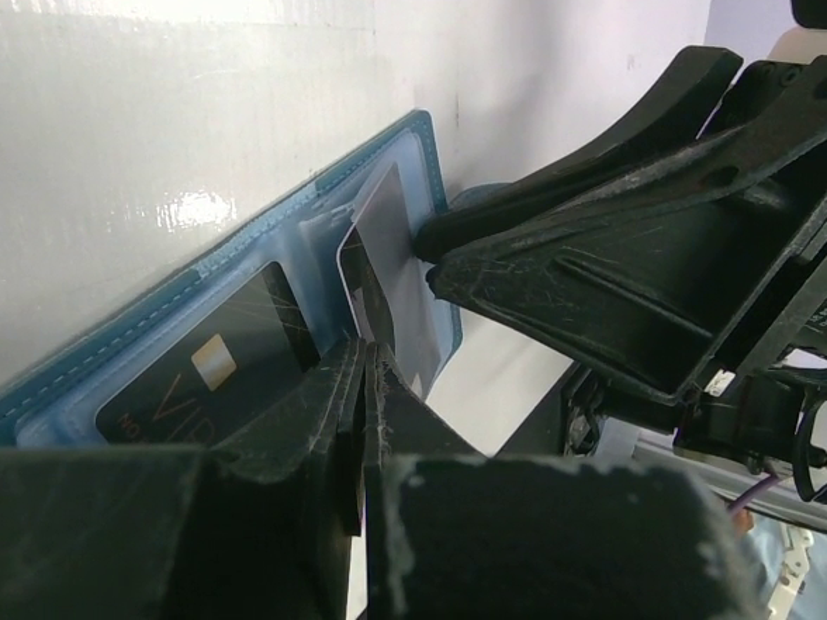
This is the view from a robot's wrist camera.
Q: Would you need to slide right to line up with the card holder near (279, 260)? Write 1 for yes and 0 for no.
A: 0
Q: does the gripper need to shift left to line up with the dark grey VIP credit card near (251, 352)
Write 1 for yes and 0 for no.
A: 1
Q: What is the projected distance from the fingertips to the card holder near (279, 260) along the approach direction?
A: Something like 0.5 inches.
